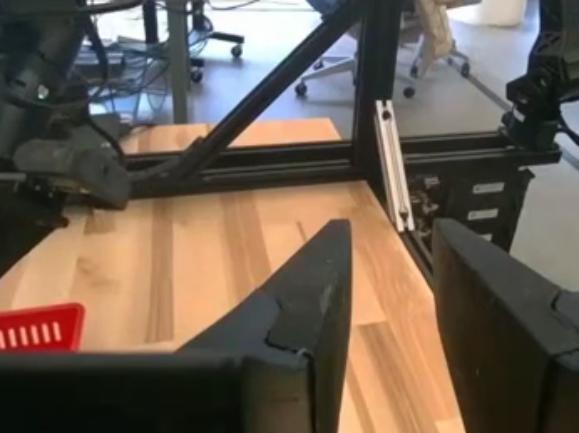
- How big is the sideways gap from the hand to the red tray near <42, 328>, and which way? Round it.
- Left 23 centimetres
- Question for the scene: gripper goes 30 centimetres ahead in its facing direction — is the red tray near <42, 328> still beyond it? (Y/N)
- N
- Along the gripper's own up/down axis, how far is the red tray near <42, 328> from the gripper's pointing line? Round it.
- Down 19 centimetres
